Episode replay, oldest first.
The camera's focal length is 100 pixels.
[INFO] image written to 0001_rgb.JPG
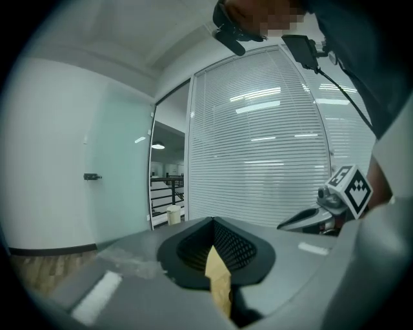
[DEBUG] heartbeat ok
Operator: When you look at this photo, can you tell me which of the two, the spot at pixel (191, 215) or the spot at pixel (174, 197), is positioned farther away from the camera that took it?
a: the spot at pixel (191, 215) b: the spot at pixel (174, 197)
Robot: b
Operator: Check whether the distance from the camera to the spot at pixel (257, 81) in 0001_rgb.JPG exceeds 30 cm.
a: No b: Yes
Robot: b
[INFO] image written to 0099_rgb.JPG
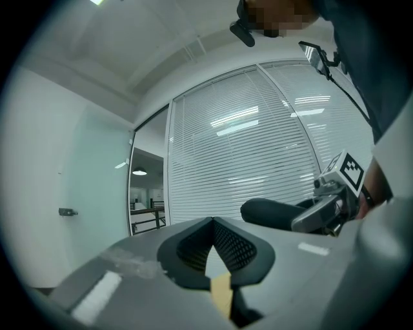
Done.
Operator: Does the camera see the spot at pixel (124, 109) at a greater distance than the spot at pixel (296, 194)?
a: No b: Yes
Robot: b
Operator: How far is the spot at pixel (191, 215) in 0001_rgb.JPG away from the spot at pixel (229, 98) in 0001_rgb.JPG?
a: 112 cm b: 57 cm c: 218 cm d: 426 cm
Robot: a
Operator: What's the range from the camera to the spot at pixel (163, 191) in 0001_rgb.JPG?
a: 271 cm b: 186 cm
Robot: b
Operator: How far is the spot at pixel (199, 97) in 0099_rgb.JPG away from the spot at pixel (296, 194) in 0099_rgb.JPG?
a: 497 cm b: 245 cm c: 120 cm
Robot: c
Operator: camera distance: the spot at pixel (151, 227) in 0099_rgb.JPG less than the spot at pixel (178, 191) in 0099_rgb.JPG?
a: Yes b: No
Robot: b
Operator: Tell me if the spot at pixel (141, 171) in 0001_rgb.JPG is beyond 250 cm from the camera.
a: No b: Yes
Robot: a
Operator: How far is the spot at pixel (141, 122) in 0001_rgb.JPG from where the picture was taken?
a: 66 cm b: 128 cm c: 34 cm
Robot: b
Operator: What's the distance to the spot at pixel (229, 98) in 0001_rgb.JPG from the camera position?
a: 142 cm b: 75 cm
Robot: b
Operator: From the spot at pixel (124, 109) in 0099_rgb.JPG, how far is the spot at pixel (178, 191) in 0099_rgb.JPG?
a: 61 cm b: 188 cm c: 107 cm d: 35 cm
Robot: b
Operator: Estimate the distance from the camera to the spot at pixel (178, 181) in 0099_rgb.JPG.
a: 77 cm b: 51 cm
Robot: a
